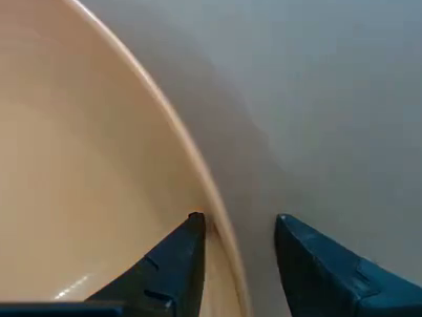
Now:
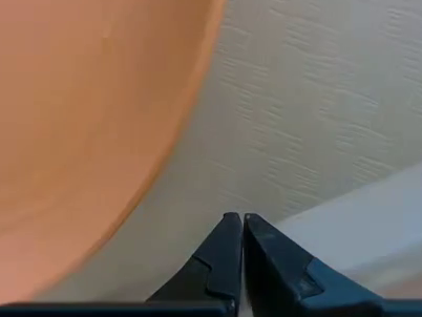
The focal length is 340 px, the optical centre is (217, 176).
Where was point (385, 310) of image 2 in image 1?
on the gripper
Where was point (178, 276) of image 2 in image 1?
on the gripper
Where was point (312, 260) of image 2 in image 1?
on the gripper
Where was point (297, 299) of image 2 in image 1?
on the gripper
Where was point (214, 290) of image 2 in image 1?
on the gripper
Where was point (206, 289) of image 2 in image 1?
on the gripper
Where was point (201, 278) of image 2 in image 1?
on the gripper
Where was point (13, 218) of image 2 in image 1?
out of view
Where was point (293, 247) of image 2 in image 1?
on the gripper
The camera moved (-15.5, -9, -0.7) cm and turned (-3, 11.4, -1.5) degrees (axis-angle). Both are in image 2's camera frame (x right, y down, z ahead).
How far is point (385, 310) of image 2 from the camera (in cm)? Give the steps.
In image 1: it moves with the camera, so can't triangulate
Depth by eye ≈ 3.5 cm
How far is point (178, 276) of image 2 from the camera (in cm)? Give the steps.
In image 1: it moves with the camera, so can't triangulate
Depth by eye ≈ 6.6 cm
